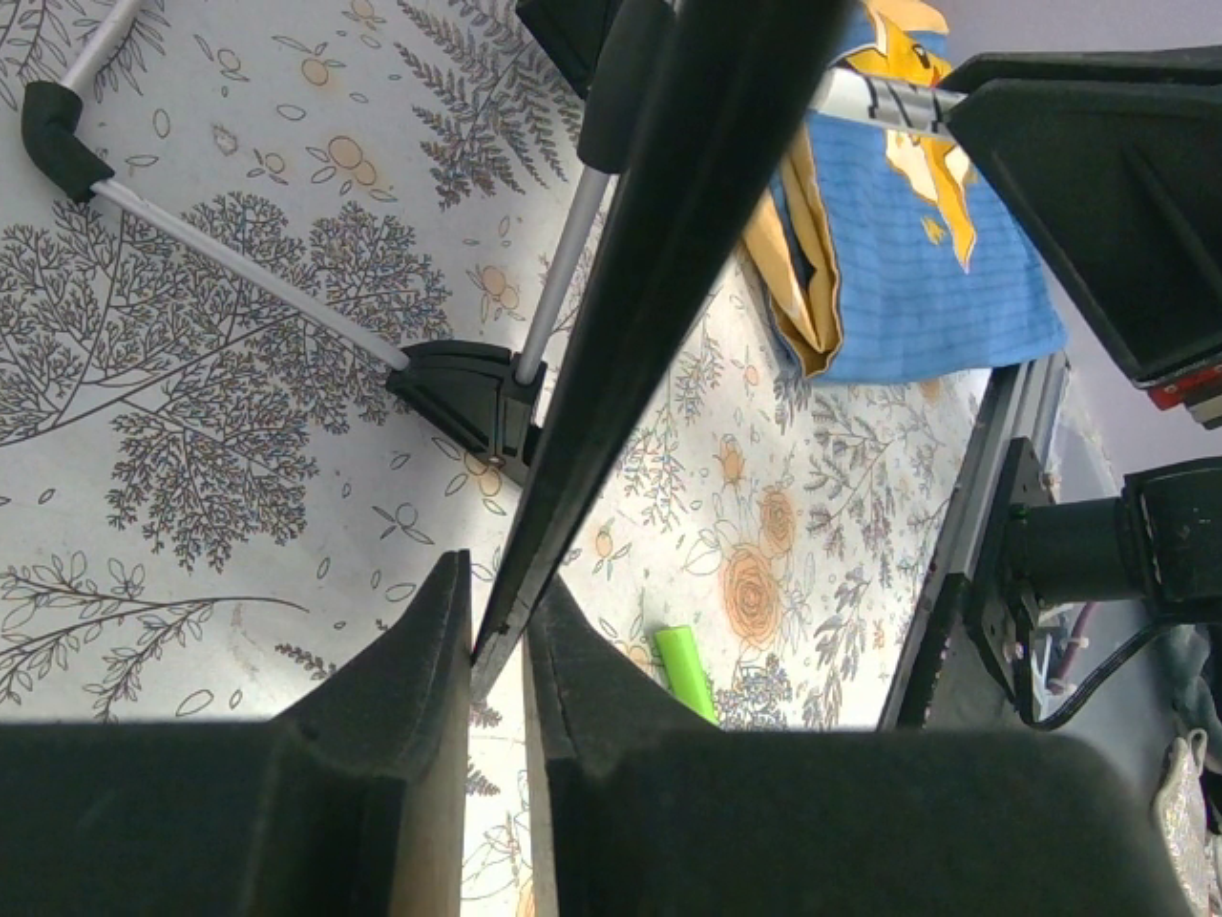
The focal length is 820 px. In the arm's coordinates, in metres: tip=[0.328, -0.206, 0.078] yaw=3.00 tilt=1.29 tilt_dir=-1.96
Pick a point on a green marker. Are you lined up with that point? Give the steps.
Green marker: pixel (678, 650)
Spot straight below the gripper: (310, 613)
Error right in the image ≈ 0.137 m
Error up in the image ≈ 0.001 m
Image right, in the arm's axes = (cos(yaw), sin(yaw)) = (cos(3.00), sin(3.00)) = (-0.990, 0.141)
Image up, in the arm's axes = (-sin(yaw), cos(yaw)) = (-0.141, -0.990)
Move = error right · image right + error up · image up = 0.137 · (-0.990, 0.141) + 0.001 · (-0.141, -0.990) = (-0.136, 0.018) m
Goal = tip + move = (0.328, -0.206) + (-0.136, 0.018) = (0.192, -0.188) m
Length of the move = √((-0.136)² + 0.018²) = 0.137 m
Lined up (within 0.02 m)? 0.137 ≥ 0.02, so no
